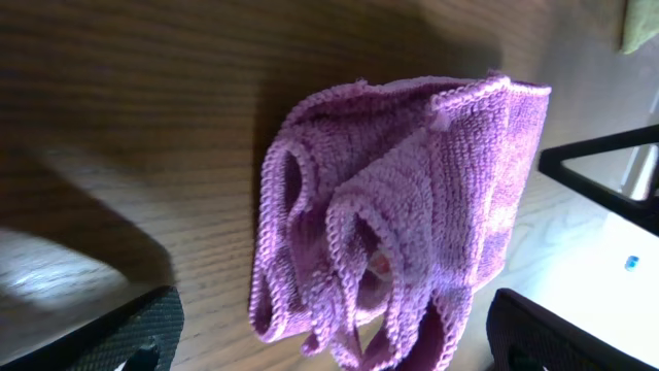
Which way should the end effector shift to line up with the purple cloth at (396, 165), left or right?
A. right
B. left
A
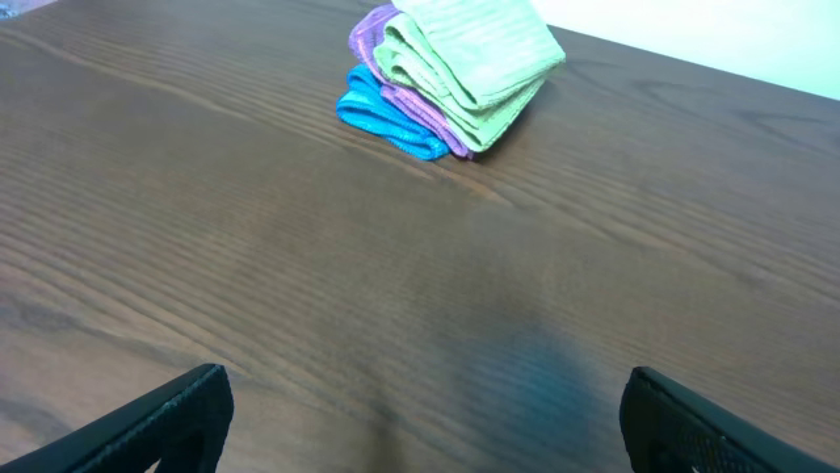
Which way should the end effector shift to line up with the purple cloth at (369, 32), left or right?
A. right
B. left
B
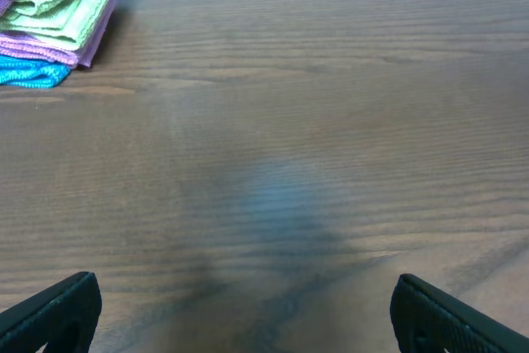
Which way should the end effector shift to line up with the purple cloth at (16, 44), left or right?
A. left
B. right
A
